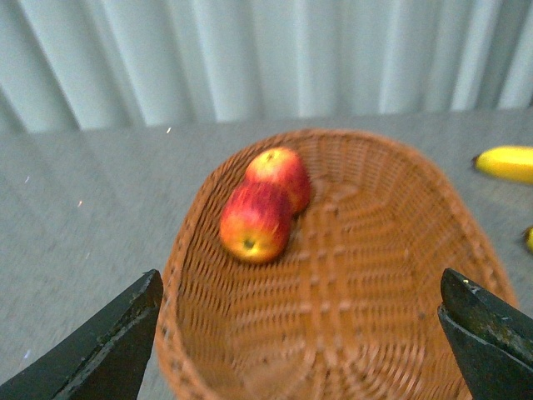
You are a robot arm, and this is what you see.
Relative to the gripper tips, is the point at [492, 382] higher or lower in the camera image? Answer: lower
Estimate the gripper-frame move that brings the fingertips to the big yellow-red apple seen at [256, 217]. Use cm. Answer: 1.7 centimeters to the left, 8.0 centimeters down, 16.1 centimeters forward
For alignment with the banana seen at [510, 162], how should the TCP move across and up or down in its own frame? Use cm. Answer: 27.3 centimeters to the right, 7.8 centimeters down
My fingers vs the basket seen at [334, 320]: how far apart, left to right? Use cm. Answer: 4.5 centimeters to the right
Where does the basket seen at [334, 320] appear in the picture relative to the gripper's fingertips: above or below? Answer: below
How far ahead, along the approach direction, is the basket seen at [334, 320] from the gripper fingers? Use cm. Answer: 10.3 centimeters
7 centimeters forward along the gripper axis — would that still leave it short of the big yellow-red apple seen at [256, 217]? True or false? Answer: true
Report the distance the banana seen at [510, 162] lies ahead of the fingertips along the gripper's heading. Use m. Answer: 0.275 meters
